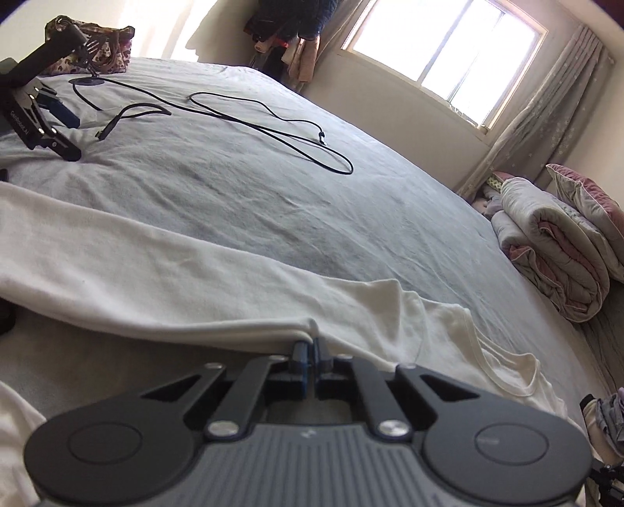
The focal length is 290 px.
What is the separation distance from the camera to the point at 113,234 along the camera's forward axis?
0.153 m

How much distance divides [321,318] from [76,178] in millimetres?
227

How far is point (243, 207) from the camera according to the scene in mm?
259

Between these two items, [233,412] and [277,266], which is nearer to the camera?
[233,412]

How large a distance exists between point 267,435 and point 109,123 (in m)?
0.336

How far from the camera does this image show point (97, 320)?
0.107 meters

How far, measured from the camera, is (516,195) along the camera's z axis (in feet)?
2.937

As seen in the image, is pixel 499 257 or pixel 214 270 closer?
pixel 214 270

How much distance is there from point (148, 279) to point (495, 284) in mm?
573

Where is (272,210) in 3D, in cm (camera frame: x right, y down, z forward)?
(-3.5, -6.2, 27.7)

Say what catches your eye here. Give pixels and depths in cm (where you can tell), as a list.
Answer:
- grey bed sheet [273,187]: 31.4 cm
- patterned bag [98,51]
- black cable [276,135]
- rolled quilt [554,250]: 68.7 cm
- white long-sleeved garment [176,273]: 15.9 cm

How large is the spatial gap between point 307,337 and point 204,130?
34.8 centimetres

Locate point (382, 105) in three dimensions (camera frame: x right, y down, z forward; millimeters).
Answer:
(591, -1332, 1967)

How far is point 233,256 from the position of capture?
0.627 feet

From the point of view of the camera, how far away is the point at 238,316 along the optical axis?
0.516 feet

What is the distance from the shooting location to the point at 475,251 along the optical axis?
59.2cm

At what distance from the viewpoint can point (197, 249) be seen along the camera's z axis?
178 millimetres

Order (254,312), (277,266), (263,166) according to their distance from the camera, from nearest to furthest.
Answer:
(254,312), (277,266), (263,166)
